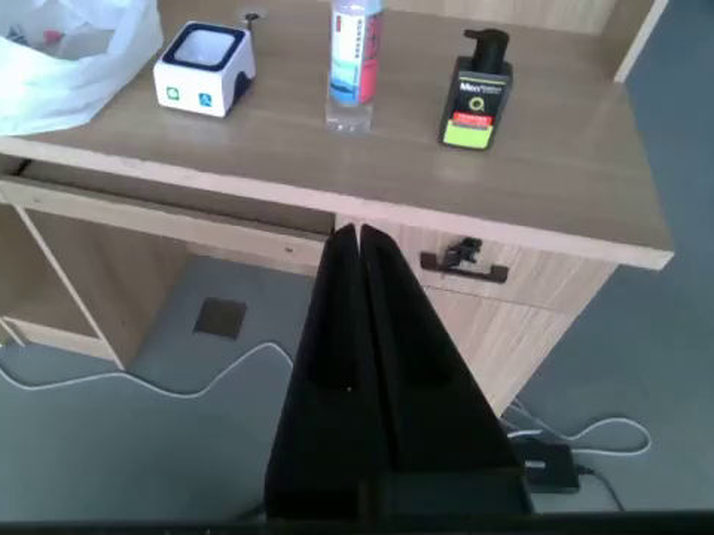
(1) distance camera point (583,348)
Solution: Approx. 1.32 metres.
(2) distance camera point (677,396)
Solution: Approx. 1.26 metres.
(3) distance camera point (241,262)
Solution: Approx. 1.30 metres.
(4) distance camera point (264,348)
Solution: Approx. 1.15 metres.
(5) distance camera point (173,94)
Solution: Approx. 0.59 metres.
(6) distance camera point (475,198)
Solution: Approx. 0.56 metres.
